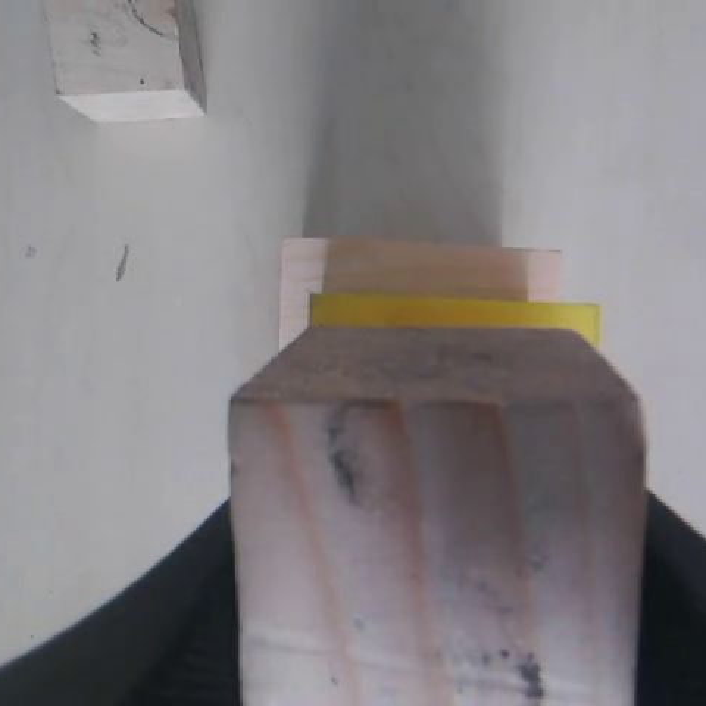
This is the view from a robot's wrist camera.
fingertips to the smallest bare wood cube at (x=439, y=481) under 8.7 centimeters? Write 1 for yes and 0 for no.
1
